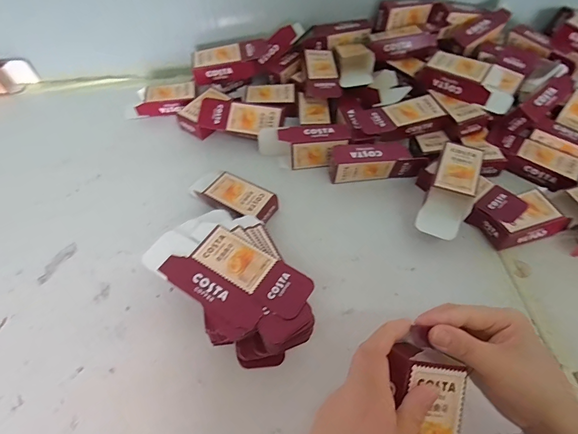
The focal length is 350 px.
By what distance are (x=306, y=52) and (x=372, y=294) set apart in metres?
0.463

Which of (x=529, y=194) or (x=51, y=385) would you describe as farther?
(x=529, y=194)

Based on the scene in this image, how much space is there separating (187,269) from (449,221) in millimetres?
341

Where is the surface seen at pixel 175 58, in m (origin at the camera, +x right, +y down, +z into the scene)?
(-0.235, -0.329, 0.736)

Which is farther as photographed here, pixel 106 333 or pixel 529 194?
pixel 529 194

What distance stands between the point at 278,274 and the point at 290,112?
14.10 inches

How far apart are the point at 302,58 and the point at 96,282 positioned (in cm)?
51.8

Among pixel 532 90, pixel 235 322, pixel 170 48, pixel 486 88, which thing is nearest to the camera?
pixel 235 322

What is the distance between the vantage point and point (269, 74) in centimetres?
67.3

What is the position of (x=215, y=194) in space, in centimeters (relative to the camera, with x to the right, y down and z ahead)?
(-10.5, -3.3, 50.8)

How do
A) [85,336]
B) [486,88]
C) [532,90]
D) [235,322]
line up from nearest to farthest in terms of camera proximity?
1. [235,322]
2. [85,336]
3. [486,88]
4. [532,90]

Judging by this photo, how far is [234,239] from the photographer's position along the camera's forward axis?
42.2 cm

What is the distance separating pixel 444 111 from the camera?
1.837ft

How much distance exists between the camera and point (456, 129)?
0.557 m

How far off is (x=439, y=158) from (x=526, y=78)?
0.267 metres

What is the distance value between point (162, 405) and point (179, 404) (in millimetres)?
19

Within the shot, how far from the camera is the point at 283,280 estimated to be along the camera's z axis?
1.275 ft

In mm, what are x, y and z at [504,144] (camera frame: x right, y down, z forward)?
(344, -115, 564)

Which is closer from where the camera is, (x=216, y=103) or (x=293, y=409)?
(x=293, y=409)

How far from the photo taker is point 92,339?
0.422 meters

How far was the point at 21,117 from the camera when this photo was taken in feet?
2.256

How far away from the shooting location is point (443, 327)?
27.4 centimetres

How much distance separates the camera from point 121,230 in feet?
1.693
